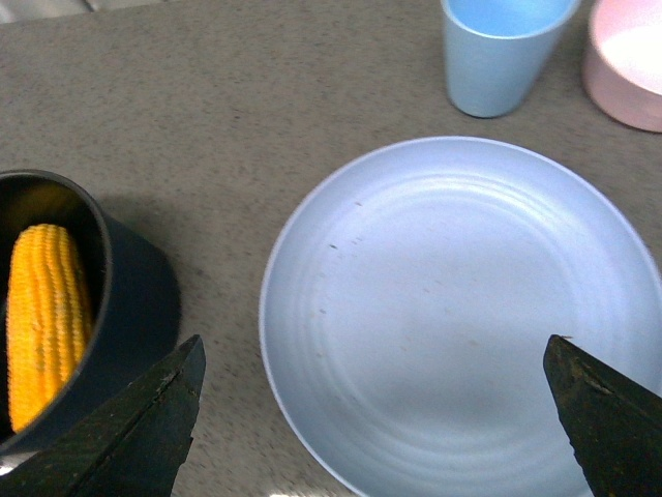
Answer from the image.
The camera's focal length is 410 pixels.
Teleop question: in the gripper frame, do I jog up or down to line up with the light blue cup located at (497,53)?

up

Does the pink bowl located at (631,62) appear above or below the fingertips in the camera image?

above

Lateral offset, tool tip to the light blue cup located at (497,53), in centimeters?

right 8.9 centimeters

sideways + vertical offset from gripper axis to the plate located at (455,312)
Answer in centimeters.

right 6.8 centimeters / down 8.8 centimeters

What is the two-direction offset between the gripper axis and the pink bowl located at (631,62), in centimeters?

right 21.1 centimeters / up 4.1 centimeters

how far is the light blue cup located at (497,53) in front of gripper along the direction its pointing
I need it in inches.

7.6 inches

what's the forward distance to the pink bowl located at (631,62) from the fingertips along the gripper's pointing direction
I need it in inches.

10.0 inches

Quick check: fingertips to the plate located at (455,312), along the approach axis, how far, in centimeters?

12.6 centimeters

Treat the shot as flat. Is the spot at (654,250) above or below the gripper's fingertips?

above

